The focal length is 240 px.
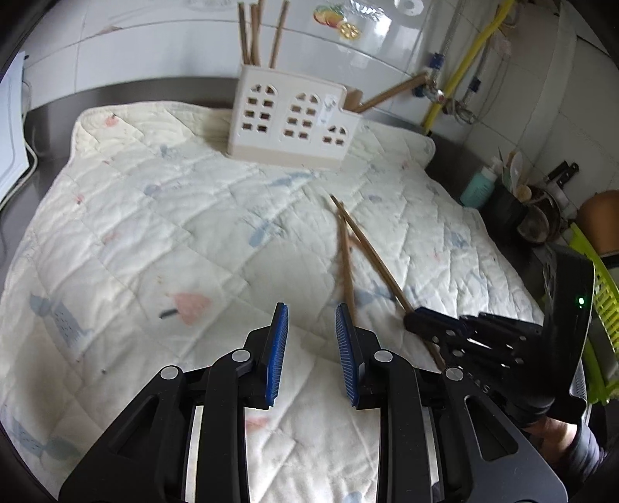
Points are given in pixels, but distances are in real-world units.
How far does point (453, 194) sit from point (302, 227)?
1.678ft

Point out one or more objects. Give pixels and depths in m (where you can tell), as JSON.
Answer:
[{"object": "green basket", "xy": [600, 310]}, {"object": "chopsticks", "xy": [367, 251], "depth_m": 0.252}]

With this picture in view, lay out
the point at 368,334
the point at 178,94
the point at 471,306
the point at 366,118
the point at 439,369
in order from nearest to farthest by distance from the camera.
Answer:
the point at 368,334
the point at 439,369
the point at 471,306
the point at 178,94
the point at 366,118

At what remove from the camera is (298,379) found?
14.0 centimetres

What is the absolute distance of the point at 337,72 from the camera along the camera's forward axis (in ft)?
1.18

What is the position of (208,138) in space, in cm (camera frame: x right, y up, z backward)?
(-17.4, 18.9, -34.4)

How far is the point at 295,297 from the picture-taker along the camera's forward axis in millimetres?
186

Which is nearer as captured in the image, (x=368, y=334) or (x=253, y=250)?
(x=368, y=334)

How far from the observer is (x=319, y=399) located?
0.436 feet

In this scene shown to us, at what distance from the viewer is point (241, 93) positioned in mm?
259

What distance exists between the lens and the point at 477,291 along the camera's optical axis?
262mm

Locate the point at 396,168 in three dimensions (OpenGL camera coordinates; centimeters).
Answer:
(19.6, 19.0, -50.5)

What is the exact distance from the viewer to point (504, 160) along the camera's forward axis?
0.45 m

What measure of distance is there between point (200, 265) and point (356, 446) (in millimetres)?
177

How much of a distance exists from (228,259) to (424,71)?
561mm

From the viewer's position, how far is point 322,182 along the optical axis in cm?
34.0

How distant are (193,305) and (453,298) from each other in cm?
26.6

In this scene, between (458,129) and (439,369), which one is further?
(458,129)
